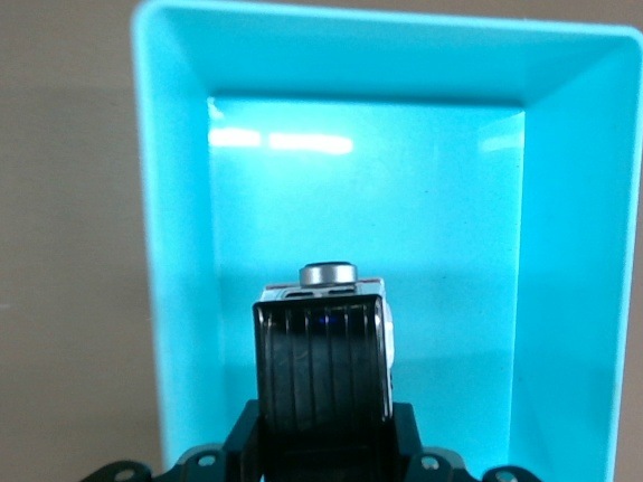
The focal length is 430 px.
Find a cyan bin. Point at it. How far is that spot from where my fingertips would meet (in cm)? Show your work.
Where the fingertips would meet: pixel (332, 427), depth ≈ 16.4 cm
Cyan bin: pixel (455, 156), depth ≈ 30.5 cm
Ahead = object depth - fingertip depth = 30.5 - 16.4 = 14.1 cm
Right of the fingertips ≈ 7.8 cm
Down from the fingertips ≈ -14.0 cm
Distance = √(ahead² + right² + down²) = √(14.1² + 7.8² + (-14.0)²) = 21.3 cm
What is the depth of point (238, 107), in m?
0.277
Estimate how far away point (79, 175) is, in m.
0.269
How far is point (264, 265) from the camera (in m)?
0.293
